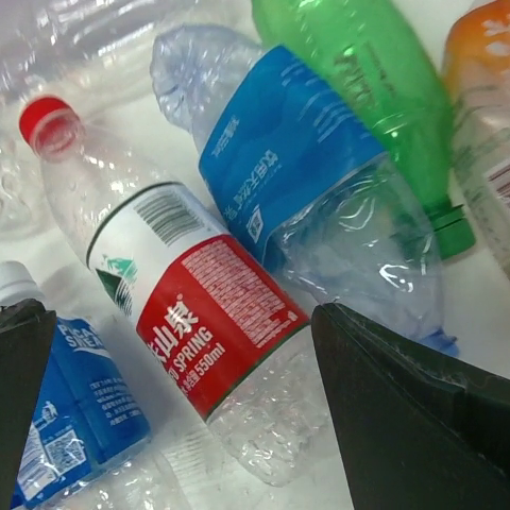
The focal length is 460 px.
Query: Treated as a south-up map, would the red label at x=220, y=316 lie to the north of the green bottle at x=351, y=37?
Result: yes
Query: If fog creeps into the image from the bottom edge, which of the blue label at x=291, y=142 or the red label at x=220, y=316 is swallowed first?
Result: the red label
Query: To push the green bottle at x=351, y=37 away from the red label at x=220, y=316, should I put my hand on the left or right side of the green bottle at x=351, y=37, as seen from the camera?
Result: left
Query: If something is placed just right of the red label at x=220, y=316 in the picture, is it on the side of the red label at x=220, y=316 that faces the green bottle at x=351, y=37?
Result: yes
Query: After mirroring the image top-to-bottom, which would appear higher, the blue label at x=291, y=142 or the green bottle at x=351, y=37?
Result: the blue label
